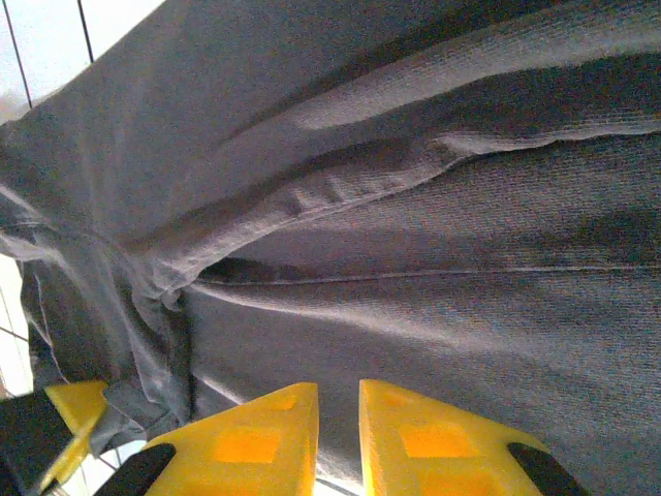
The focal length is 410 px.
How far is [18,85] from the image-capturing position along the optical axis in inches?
11.63

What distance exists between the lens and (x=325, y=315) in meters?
0.17

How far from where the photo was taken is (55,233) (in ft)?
0.92

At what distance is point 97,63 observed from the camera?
227 millimetres

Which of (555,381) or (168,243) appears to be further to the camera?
(168,243)

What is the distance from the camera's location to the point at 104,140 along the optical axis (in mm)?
238

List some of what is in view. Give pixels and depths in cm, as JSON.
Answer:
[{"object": "grey cloth", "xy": [434, 300], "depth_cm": 13.4}]

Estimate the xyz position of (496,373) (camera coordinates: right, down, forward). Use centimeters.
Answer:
(5.4, 3.9, 13.1)

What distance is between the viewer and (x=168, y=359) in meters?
0.22

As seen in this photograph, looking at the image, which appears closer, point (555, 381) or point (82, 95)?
point (555, 381)

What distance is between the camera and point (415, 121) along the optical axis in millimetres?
124

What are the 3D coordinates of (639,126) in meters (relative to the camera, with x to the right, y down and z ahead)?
(0.069, -0.028, 0.091)

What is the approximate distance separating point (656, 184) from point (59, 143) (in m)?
0.31

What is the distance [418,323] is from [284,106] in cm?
9.4

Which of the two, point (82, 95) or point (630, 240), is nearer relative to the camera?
point (630, 240)

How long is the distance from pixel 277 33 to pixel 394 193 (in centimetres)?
7.7

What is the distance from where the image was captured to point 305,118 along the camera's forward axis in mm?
140

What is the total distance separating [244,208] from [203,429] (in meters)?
0.10
